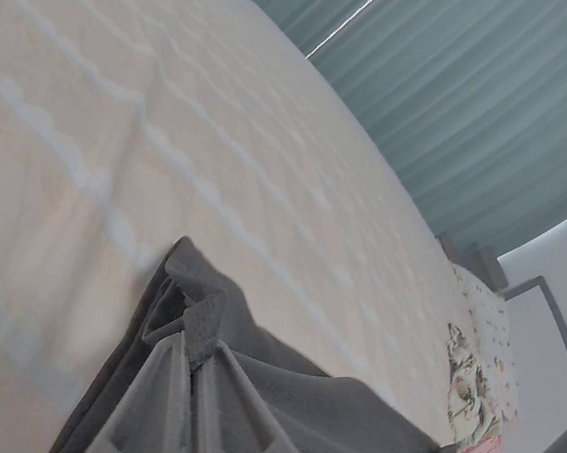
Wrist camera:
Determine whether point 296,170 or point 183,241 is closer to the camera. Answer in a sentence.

That would be point 183,241.

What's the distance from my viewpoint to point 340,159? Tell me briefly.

56.5 cm from the camera.

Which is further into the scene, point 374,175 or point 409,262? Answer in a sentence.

It's point 374,175.

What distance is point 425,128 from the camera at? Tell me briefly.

146.2 cm, roughly.

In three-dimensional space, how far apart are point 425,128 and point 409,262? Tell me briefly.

About 109.4 cm, straight-line.

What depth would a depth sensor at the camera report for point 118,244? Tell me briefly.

Depth: 12.8 cm.

